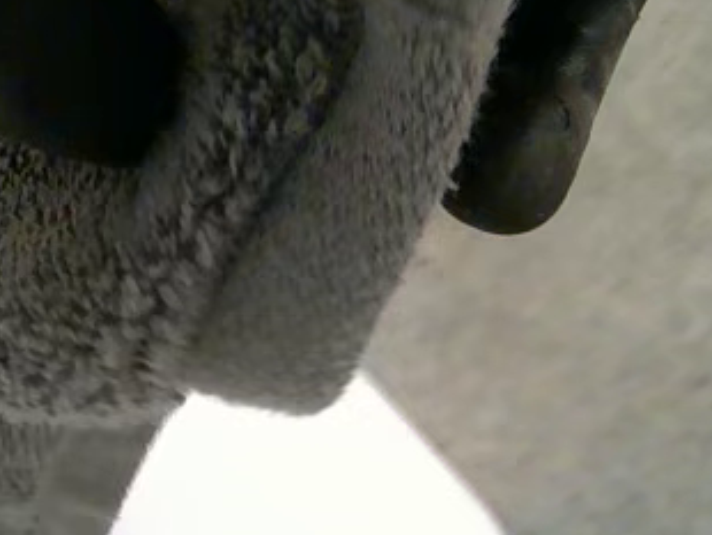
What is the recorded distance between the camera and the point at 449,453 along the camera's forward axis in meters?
0.820

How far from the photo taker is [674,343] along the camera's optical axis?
2.450 ft

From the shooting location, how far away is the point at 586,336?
76.2 centimetres

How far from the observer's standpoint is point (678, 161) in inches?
27.86

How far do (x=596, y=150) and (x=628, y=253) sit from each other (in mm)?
84

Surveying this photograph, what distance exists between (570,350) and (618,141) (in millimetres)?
172

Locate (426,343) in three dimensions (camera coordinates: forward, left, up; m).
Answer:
(0.797, -0.058, -0.064)

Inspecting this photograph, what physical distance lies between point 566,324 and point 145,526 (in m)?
0.400

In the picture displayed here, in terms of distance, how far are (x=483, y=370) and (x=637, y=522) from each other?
175 millimetres

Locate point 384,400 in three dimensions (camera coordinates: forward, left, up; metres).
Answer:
(0.808, -0.023, -0.116)

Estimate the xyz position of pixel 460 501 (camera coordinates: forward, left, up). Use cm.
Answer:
(79.1, -8.5, -19.6)

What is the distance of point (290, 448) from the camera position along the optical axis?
2.141 ft

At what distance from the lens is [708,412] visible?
75.6 cm

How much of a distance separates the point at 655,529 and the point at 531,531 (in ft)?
0.323

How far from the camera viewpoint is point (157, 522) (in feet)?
1.663

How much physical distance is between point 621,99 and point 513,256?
14.5 centimetres

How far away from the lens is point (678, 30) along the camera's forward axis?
0.682 m

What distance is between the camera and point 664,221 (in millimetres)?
722
